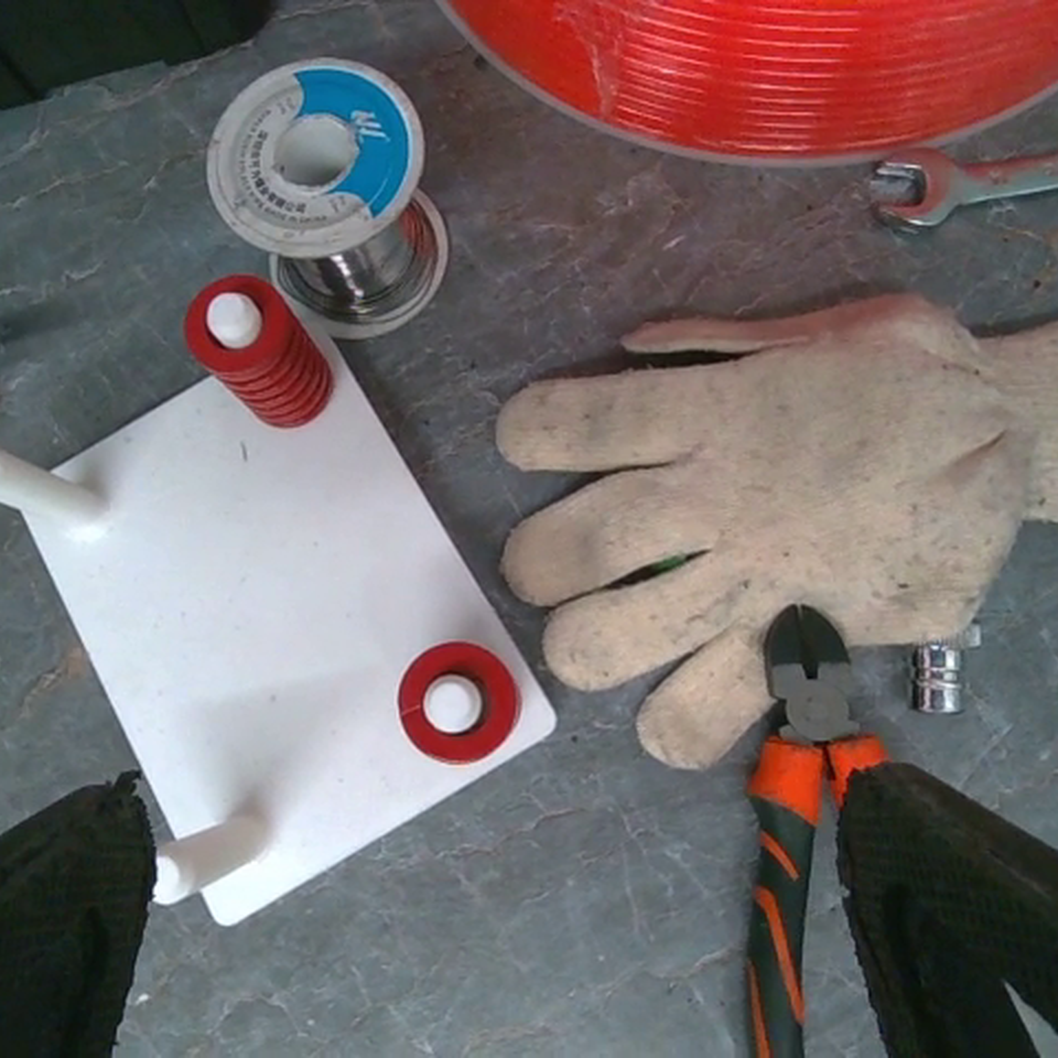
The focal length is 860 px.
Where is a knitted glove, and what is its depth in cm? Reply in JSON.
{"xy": [854, 472], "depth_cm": 24.5}
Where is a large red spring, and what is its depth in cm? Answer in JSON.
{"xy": [272, 364], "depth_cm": 23.6}
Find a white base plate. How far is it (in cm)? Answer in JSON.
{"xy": [256, 600], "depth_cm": 27.4}
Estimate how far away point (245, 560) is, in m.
0.277
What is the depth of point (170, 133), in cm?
32.7
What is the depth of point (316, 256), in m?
0.245
